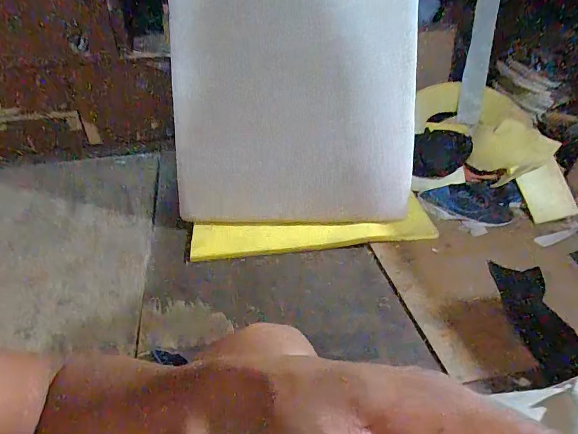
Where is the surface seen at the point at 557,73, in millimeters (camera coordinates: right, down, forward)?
(873, -461, 1255)

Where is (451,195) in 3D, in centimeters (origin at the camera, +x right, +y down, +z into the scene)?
(51.0, -6.7, 120.6)

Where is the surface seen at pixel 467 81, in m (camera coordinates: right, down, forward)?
(0.621, -0.464, 1.334)

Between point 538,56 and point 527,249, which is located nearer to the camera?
point 527,249

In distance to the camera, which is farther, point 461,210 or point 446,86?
point 446,86

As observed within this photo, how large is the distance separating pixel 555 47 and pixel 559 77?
0.100 meters

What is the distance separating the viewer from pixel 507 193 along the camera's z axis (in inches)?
45.47

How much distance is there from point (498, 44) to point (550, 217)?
57.4cm

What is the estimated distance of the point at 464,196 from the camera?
119.6 centimetres

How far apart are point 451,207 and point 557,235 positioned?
284 mm

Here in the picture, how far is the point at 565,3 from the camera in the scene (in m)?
1.116

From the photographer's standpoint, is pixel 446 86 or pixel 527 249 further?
pixel 446 86

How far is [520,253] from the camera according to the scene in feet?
3.720

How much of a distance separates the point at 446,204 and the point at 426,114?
0.403 metres

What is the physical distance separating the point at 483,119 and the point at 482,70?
0.168m

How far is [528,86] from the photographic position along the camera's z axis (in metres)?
1.296

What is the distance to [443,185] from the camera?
48.18 inches

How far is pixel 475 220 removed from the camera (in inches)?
46.67

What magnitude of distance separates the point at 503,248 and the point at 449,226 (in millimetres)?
160

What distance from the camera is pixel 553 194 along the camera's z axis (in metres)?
1.101

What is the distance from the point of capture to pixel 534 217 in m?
1.124
